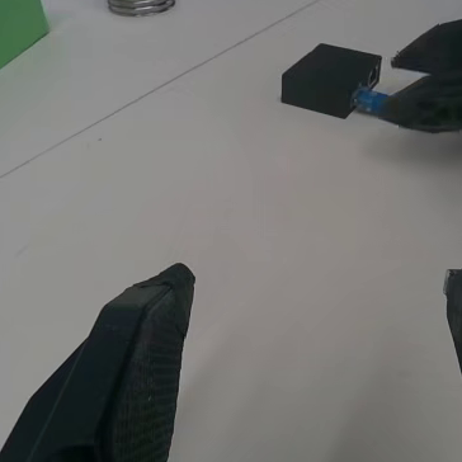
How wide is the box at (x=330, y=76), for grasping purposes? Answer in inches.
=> 2.0 in
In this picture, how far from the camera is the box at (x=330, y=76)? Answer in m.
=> 0.297 m
